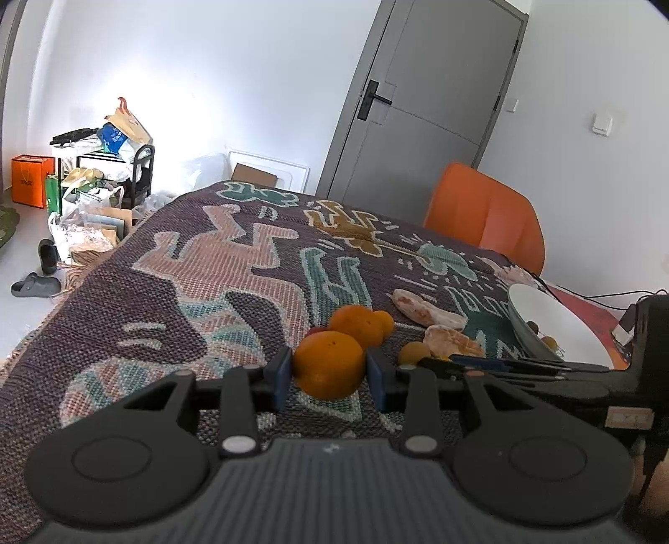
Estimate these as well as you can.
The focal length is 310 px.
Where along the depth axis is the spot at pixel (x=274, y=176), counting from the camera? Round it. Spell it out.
One hundred sixty-two centimetres.
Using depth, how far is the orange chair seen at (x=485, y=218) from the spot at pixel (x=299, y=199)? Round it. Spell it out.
Sixty-four centimetres.
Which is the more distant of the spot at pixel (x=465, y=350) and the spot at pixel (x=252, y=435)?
The spot at pixel (x=465, y=350).
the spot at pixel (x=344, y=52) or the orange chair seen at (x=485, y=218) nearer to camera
The orange chair seen at (x=485, y=218).
